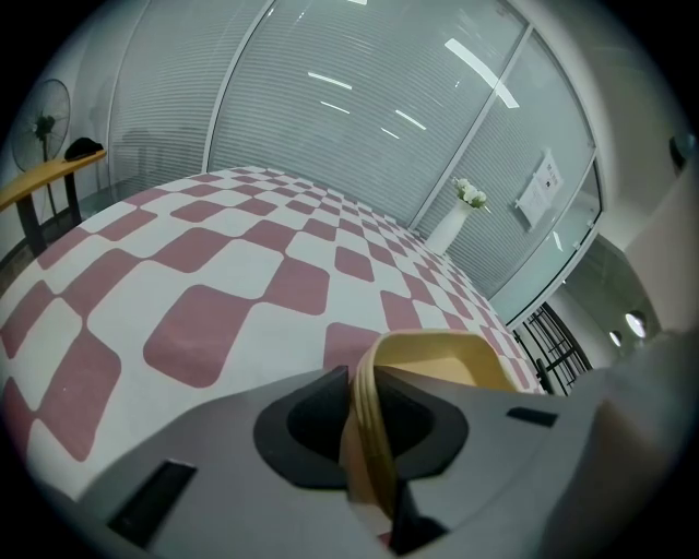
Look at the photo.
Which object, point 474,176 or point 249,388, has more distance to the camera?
Point 474,176
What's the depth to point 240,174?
39.7 cm
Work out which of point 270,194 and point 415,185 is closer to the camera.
Point 270,194
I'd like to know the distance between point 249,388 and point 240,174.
58.0 cm
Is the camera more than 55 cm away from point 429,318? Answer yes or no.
No
